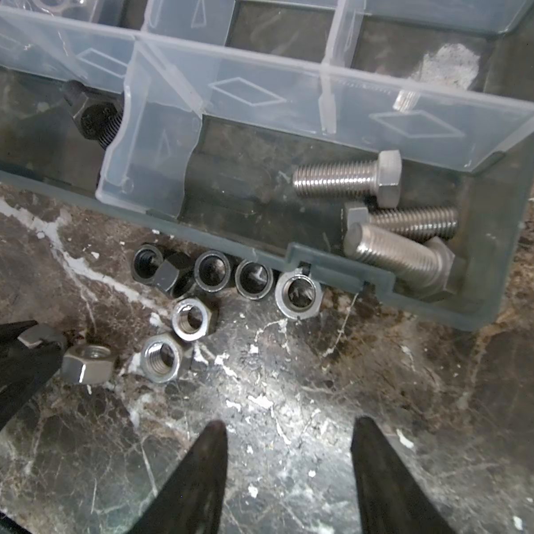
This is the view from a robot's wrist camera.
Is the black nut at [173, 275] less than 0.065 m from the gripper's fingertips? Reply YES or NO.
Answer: NO
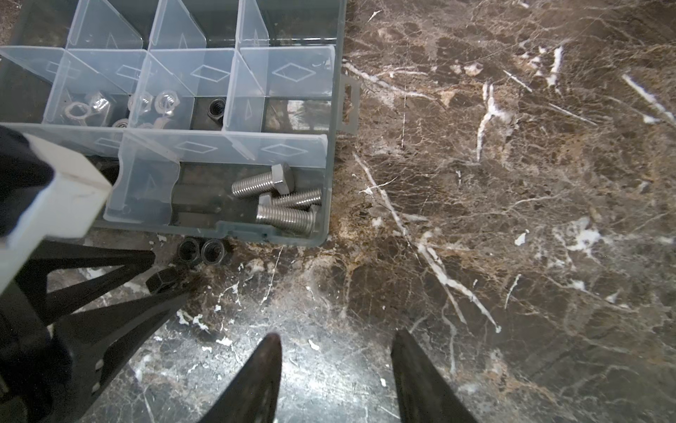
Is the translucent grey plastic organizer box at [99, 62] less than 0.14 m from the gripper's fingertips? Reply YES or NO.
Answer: NO
